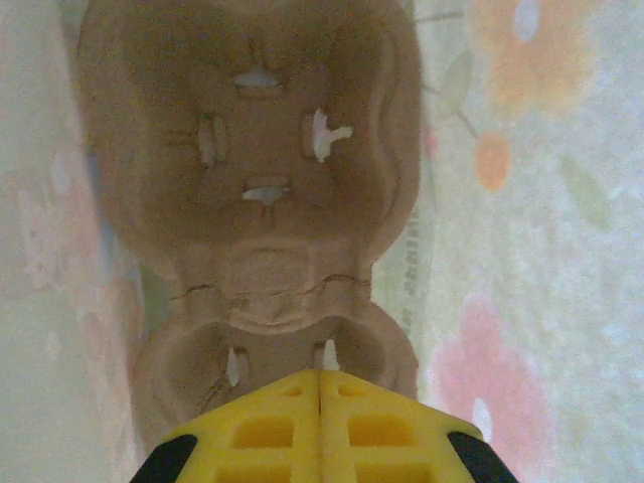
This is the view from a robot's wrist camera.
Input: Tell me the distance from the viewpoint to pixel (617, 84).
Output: Maybe 7.5 inches.
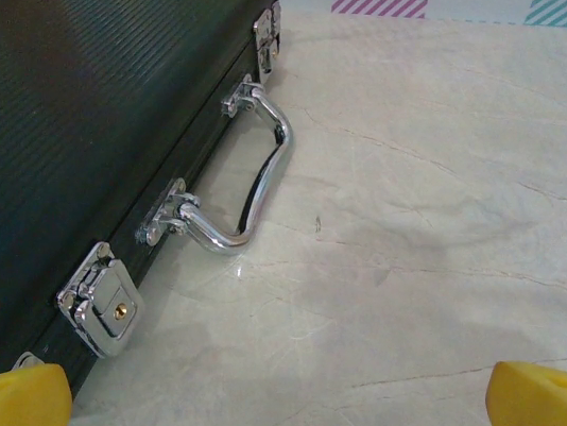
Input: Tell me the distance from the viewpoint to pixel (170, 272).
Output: Maybe 7.5 inches.
